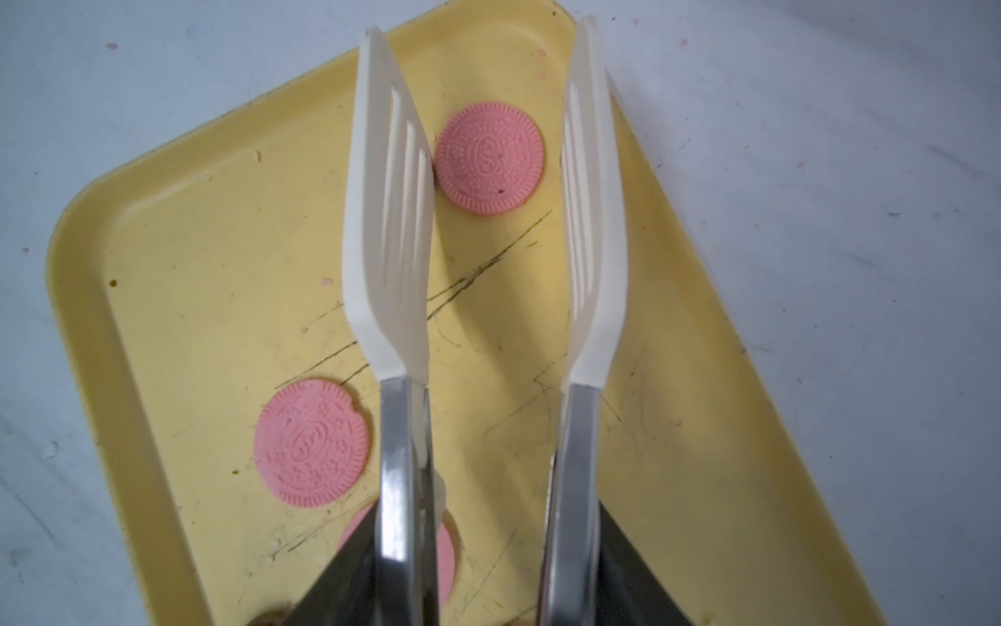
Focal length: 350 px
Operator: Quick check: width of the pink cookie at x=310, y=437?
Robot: Approximately 4.1 cm.
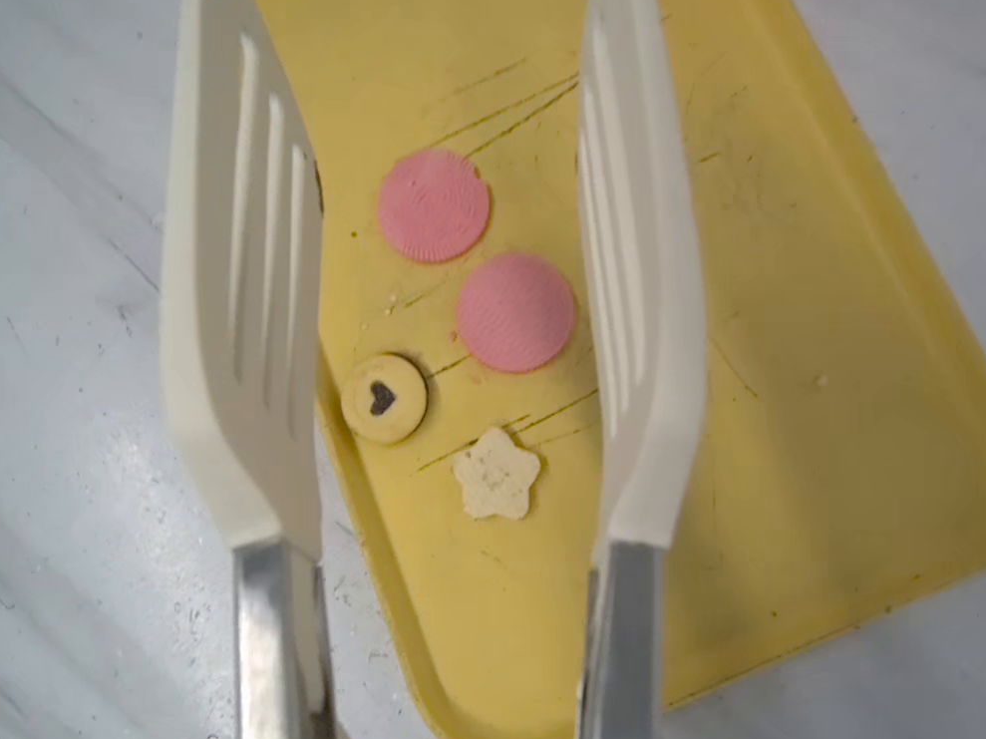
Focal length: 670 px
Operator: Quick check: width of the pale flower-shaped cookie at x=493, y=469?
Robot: Approximately 3.0 cm.
